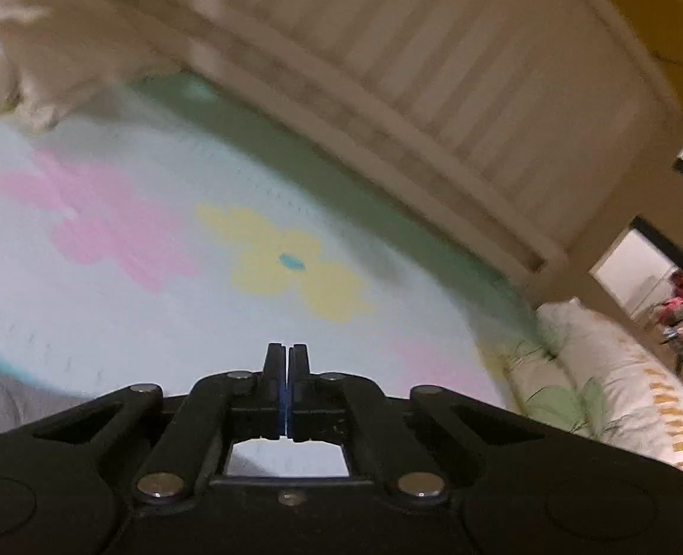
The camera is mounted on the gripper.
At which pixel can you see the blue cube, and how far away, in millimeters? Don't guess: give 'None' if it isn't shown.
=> None
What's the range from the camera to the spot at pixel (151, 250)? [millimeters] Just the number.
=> 509
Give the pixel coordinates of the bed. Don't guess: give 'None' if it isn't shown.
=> (110, 292)
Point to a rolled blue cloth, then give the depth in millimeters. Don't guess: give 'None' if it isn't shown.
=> None
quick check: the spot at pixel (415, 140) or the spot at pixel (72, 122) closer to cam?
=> spot at pixel (72, 122)
